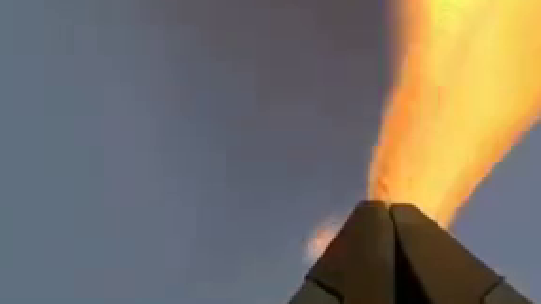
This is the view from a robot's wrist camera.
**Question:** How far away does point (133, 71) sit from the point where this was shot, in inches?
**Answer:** Estimated at 12 in.

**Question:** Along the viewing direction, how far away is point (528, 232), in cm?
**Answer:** Somewhere near 33 cm.

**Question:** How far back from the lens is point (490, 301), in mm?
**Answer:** Roughly 69 mm from the viewpoint.

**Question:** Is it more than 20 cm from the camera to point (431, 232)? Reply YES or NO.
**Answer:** NO

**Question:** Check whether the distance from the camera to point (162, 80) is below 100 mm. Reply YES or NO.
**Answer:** NO

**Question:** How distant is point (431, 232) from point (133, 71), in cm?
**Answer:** Just about 24 cm.

